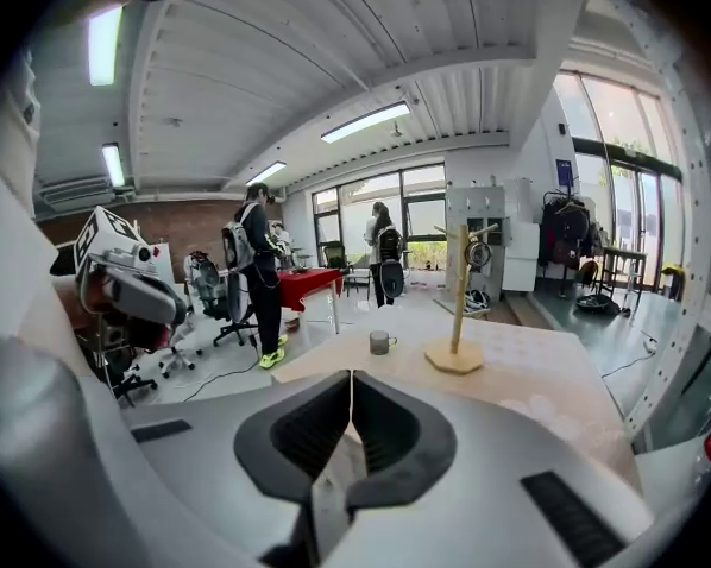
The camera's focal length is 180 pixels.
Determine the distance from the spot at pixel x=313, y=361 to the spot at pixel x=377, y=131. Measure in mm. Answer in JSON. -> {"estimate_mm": 3398}
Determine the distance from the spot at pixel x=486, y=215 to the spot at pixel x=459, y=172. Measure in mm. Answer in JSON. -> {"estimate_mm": 1025}
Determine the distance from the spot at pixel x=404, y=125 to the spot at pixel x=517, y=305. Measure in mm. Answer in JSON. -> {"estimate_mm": 3125}
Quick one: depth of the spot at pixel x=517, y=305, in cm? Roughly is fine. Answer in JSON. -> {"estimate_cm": 190}
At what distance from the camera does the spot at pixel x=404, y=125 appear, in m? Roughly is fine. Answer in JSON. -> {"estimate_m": 2.24}
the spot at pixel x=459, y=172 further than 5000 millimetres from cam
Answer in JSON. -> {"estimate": false}
